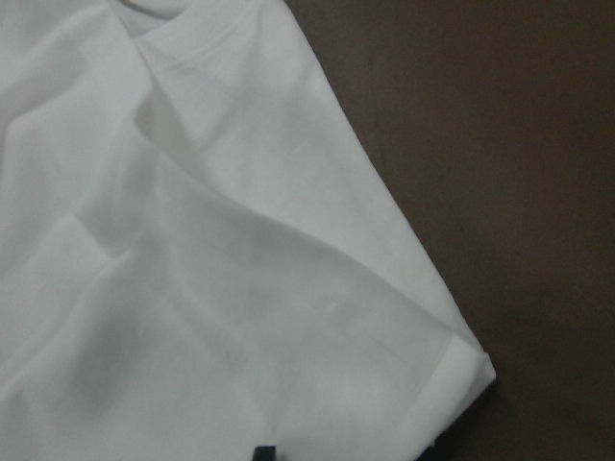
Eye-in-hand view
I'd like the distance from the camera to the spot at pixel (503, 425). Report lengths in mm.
About 150 mm from the camera.
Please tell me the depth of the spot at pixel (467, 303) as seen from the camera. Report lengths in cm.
Around 16 cm.
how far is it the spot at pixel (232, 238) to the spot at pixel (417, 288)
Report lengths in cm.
Approximately 7 cm.
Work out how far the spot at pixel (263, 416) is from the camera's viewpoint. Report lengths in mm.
Its depth is about 160 mm.
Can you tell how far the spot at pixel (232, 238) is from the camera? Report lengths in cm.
About 17 cm.
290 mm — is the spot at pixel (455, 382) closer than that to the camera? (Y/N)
Y
